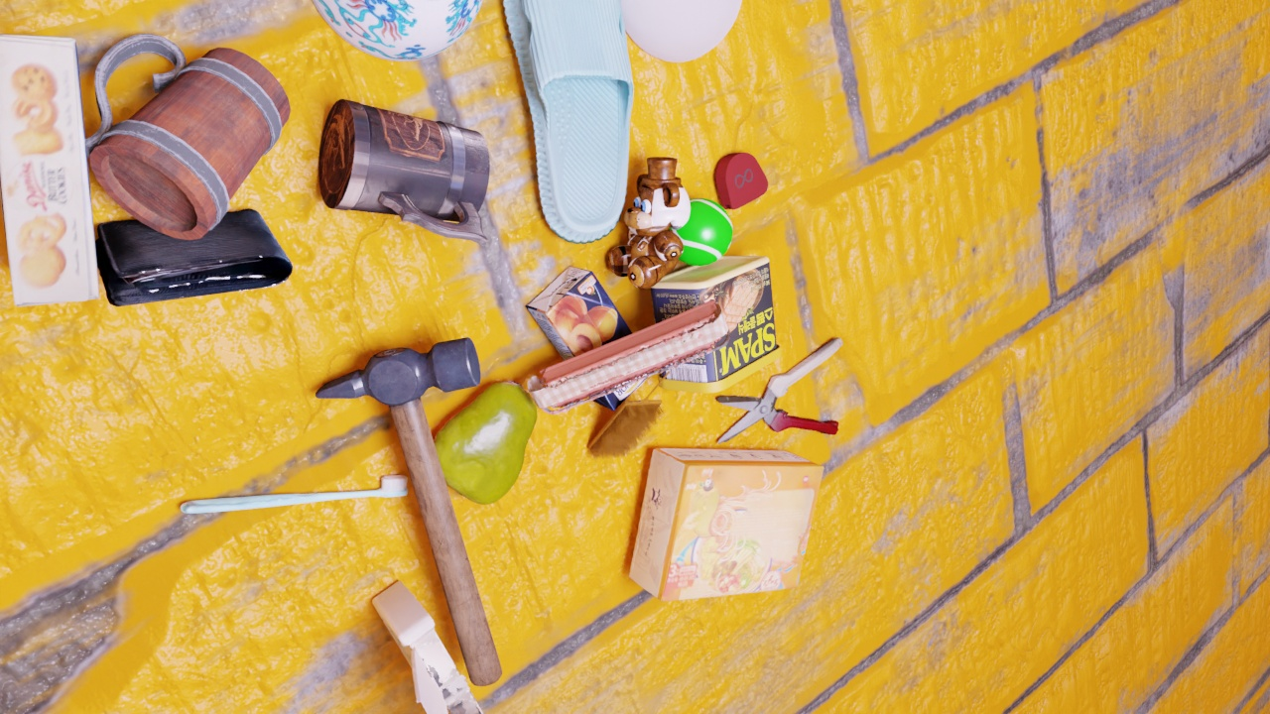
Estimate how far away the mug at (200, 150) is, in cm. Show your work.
Opposite edges: (166, 38), (168, 235)
Physical size across the view ≈ 13.0 cm
Size in pixels = sqrt((168 - 166)^2 + (235 - 38)^2) = 197 px
Focal length ≈ 910 px
Depth = focal length * physical size / size in pixels = 910 * 13.0 / 197 = 60.1 cm
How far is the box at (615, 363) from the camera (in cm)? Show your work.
Opposite edges: (533, 399), (726, 320)
Physical size across the view ≈ 18.5 cm
Size in pixels = sqrt((726 - 533)^2 + (399 - 320)^2) = 209 px
Depth = focal length * physical size / size in pixels = 910 * 18.5 / 209 = 80.6 cm
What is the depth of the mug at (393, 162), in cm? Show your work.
Opposite edges: (319, 151), (486, 190)
Physical size across the view ≈ 13.0 cm
Size in pixels = sqrt((486 - 319)^2 + (190 - 151)^2) = 171 px
Depth = focal length * physical size / size in pixels = 910 * 13.0 / 171 = 69.2 cm
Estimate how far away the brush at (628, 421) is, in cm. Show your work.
Opposite edges: (652, 399), (599, 456)
Physical size across the view ≈ 7.5 cm
Size in pixels = sqrt((652 - 599)^2 + (456 - 399)^2) = 78 px
Depth = focal length * physical size / size in pixels = 910 * 7.5 / 78 = 87.5 cm
